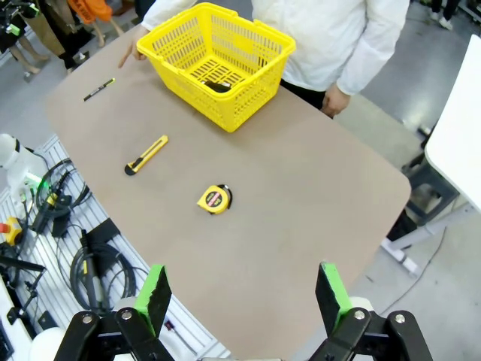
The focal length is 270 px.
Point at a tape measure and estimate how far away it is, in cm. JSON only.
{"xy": [216, 199], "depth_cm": 61.1}
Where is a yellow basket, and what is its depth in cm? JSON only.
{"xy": [206, 44], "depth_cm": 77.9}
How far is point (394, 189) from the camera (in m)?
0.615
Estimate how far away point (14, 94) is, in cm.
227.8
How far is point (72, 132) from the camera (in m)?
0.753
